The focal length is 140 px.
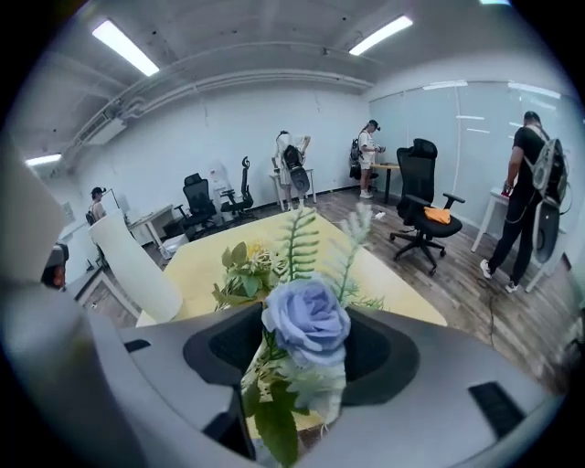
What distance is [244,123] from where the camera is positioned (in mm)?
2537

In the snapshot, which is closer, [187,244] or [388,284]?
[388,284]

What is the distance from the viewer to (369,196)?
10.236 feet

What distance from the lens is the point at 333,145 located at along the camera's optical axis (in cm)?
334.4

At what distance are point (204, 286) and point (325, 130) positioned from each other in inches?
164.92

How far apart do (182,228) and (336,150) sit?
13.769 ft

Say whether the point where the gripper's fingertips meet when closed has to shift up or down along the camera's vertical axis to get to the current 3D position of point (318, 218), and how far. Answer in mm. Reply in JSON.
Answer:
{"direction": "up", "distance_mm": 117}

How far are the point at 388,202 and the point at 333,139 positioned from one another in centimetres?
223.1

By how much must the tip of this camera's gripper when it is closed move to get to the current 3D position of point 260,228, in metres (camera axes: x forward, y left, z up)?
(0.428, 0.133, 0.083)

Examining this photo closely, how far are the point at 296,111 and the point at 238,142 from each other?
161.5cm

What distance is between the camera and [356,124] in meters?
3.19

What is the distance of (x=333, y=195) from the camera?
3600 millimetres

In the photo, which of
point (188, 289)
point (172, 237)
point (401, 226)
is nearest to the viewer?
point (188, 289)

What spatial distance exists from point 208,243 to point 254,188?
3.08 metres

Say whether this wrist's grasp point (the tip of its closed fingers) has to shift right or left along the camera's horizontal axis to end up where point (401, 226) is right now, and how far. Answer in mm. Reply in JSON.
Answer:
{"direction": "right", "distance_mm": 1632}

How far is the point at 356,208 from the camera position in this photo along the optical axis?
259.4 centimetres

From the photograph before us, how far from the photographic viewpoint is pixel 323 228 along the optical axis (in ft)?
1.48

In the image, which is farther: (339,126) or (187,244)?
(339,126)

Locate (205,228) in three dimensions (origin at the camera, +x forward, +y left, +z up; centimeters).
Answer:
(252.2, 183.4, 13.8)

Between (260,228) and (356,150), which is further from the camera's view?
(356,150)

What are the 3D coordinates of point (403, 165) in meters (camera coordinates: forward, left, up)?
(1.055, -1.040, 0.675)

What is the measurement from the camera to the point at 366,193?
10.286 feet

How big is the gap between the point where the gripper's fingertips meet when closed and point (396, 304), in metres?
0.23

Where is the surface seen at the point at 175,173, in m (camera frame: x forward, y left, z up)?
(2.432, 2.743, 1.435)

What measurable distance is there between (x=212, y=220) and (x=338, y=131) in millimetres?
3960

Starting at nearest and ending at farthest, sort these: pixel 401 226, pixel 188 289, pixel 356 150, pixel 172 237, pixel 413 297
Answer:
pixel 413 297, pixel 188 289, pixel 401 226, pixel 172 237, pixel 356 150

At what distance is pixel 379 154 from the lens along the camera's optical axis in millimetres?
3251
